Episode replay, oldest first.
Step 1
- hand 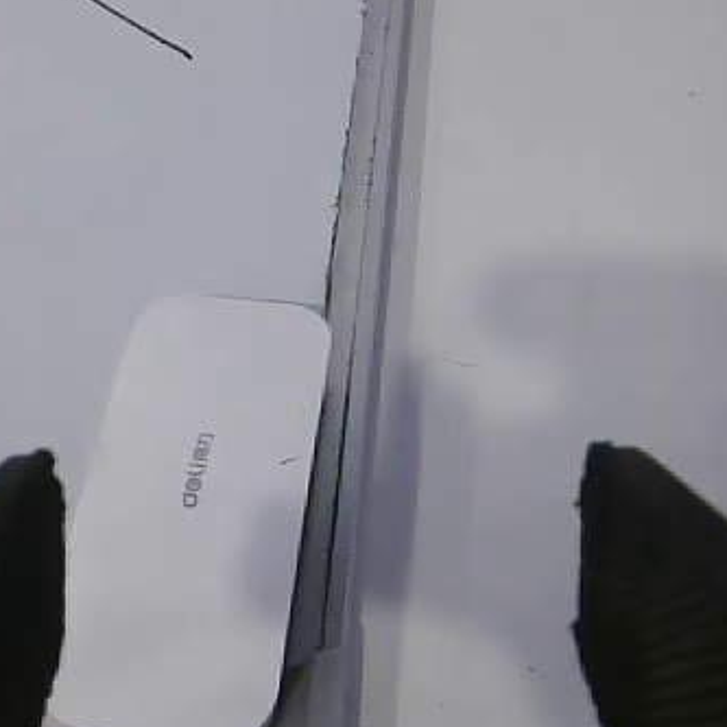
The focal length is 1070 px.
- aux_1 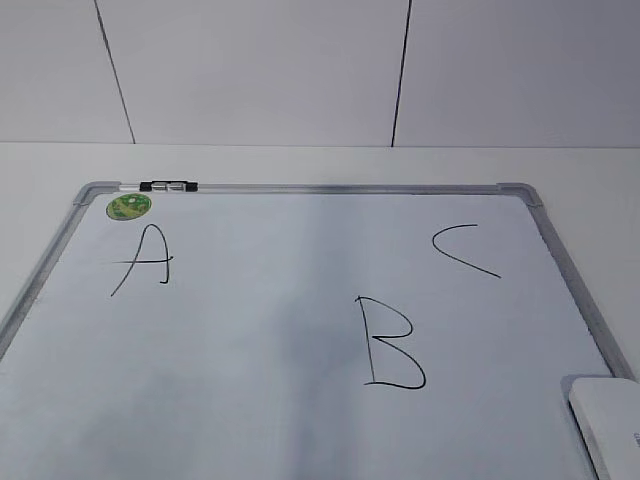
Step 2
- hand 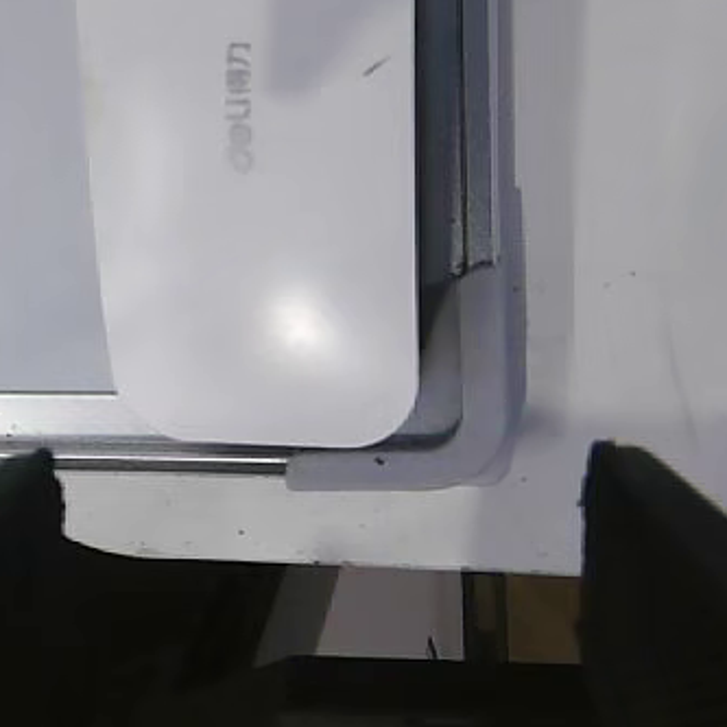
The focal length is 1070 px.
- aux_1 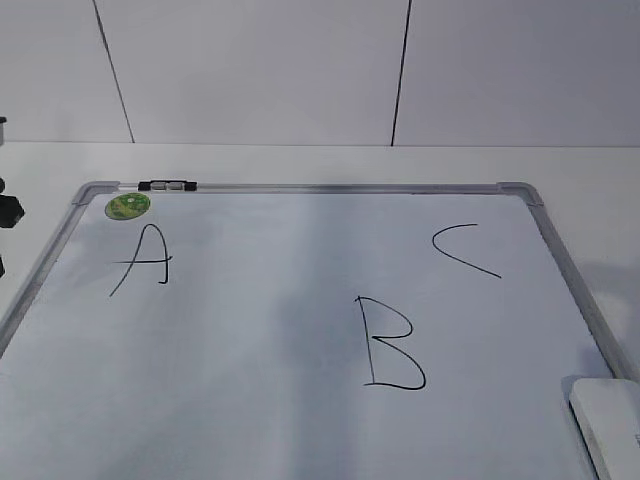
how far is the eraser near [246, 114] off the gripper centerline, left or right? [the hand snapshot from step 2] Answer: 0.011 meters left.
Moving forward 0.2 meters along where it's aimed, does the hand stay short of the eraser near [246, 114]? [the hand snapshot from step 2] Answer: No.
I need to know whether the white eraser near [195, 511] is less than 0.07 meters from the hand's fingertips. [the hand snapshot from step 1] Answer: No.
